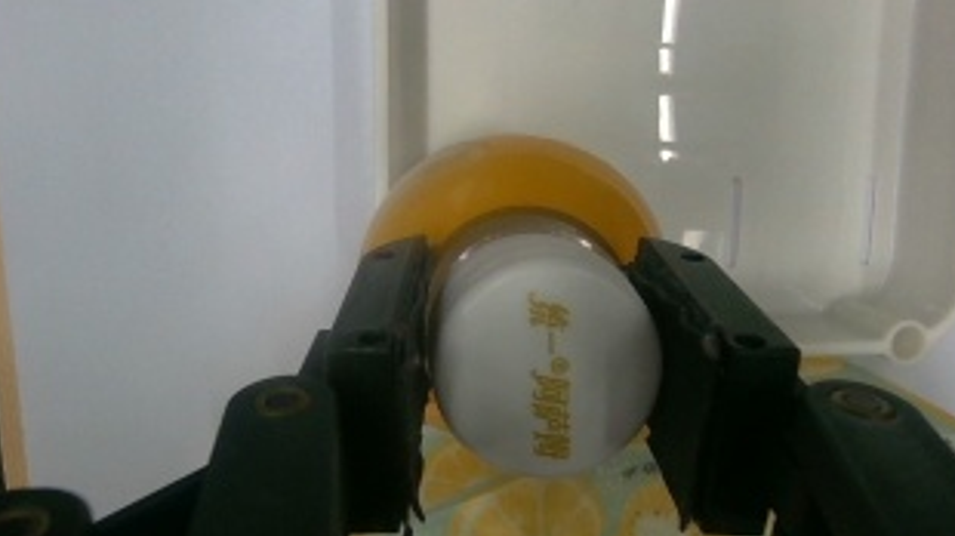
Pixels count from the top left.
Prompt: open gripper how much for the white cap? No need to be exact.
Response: 3 centimetres

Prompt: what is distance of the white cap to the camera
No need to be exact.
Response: 9 centimetres

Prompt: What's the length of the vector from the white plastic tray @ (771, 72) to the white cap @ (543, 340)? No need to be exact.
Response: 21 centimetres

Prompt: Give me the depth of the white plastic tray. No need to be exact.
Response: 25 centimetres

